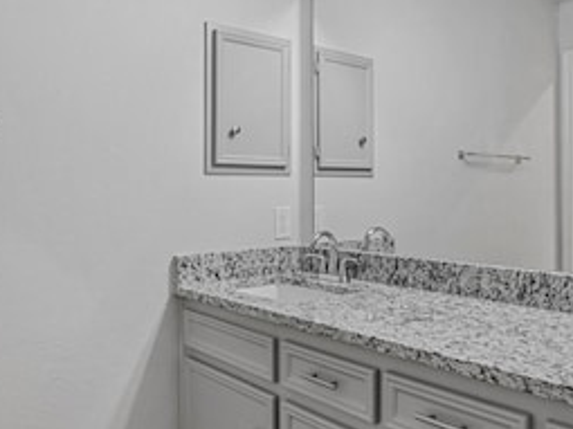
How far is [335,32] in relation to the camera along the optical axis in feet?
7.53

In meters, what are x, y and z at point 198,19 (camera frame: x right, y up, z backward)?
(-0.31, 0.71, -2.17)

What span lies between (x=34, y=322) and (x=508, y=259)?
4.73 ft

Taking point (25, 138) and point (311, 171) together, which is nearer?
point (25, 138)

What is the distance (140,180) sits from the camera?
2064mm

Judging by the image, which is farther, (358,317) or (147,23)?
(147,23)

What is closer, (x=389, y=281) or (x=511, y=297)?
(x=511, y=297)

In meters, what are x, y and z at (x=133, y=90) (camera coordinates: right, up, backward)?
(-0.50, 0.42, -2.04)

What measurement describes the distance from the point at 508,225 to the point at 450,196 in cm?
23

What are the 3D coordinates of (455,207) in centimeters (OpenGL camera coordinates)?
(56, 3, -195)

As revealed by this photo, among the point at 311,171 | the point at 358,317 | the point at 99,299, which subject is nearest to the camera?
the point at 358,317

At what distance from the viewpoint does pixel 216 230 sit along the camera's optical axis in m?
2.26

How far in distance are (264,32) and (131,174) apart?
78cm

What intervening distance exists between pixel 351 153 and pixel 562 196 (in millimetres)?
818

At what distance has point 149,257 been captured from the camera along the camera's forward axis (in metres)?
2.11

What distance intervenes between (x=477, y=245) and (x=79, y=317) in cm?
128

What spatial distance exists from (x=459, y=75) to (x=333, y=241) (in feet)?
2.55

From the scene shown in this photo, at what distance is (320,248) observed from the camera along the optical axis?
234cm

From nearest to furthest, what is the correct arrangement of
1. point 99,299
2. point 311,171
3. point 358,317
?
point 358,317
point 99,299
point 311,171

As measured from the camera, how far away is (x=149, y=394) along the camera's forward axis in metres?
2.14

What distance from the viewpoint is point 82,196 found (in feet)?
6.38

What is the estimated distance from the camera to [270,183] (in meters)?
2.40

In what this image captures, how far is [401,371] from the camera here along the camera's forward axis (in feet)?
4.47
